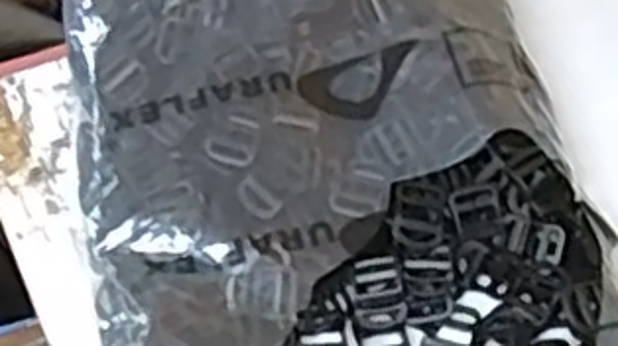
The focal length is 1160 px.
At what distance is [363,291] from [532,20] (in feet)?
0.79

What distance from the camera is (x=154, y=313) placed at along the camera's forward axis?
0.56 metres

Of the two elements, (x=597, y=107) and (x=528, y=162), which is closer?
(x=528, y=162)

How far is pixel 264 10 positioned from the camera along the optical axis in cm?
65.6

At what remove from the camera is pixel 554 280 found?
58.9cm

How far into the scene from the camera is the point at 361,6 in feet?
2.12

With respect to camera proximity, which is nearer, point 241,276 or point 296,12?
point 241,276

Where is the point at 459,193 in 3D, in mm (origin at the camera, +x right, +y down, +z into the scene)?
(78, 11, 597)

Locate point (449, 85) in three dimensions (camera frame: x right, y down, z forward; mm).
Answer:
(75, -47, 618)

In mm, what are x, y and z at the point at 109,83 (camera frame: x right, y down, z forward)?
(-109, -49, 635)

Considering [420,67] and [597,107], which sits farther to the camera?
[597,107]

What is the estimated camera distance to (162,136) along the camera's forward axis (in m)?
0.61

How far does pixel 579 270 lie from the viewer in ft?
1.94

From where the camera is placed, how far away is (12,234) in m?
0.63

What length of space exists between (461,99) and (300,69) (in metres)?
0.09

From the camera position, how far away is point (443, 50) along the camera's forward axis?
0.62 metres

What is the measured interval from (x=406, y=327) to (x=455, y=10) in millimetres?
184

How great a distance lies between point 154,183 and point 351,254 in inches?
4.33

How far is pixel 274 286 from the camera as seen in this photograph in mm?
569

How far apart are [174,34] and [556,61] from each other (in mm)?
234

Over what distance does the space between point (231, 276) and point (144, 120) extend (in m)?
0.10
